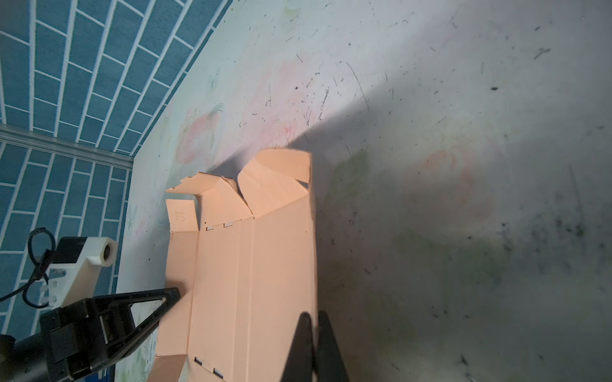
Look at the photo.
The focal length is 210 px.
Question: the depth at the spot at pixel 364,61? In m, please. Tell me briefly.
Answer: It's roughly 0.169 m from the lens.

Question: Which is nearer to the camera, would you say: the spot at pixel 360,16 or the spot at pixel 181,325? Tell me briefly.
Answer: The spot at pixel 360,16 is closest.

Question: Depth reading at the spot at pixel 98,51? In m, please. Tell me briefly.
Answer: It's 0.423 m away.

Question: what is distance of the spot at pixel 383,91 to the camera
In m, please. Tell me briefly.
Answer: It's roughly 0.154 m from the lens.

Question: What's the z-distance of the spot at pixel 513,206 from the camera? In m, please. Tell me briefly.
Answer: It's 0.100 m away.

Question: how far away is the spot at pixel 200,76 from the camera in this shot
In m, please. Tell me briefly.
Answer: Maybe 0.414 m.

